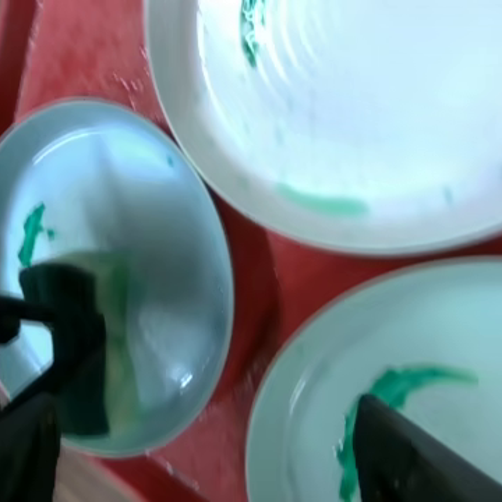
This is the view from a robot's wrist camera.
Input: Whether the tray at pixel <251, 301> is to the gripper's right.
Output: yes
Input: Give me the in-plane correction for aiming the gripper at the white plate at pixel <434, 96>. Measure in millimetres. Count left and up as positive.
Output: (-84, 53)
Input: How much reach is still needed along the approach axis to get level with the white plate at pixel <434, 96>? Measure in millimetres.
Output: 103
Input: Suppose you drive the end effector forward by 50 millimetres. Would you still come up short of the tray at pixel <251, 301>?
Output: yes
